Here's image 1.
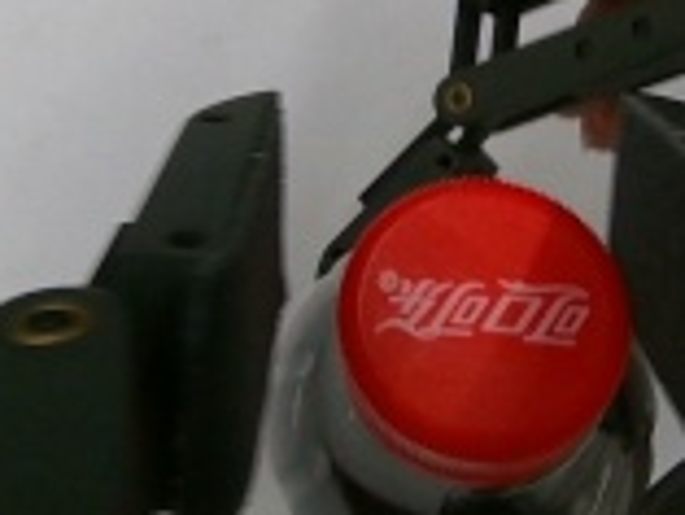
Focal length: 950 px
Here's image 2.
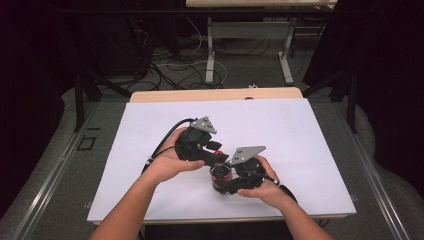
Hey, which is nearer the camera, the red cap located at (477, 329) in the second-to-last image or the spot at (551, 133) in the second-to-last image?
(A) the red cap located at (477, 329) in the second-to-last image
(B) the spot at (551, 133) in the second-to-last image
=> (A) the red cap located at (477, 329) in the second-to-last image
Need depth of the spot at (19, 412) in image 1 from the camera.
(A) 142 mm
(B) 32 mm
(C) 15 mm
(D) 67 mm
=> (D) 67 mm
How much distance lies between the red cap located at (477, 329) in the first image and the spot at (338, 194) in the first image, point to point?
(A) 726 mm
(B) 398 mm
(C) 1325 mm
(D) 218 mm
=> (D) 218 mm
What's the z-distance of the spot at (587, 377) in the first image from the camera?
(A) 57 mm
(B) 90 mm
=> (B) 90 mm
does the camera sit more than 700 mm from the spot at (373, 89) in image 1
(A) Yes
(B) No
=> (B) No
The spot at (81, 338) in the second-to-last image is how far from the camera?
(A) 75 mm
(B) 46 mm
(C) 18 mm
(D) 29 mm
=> (A) 75 mm
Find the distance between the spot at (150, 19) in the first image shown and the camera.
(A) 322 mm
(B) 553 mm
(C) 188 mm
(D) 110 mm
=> (A) 322 mm
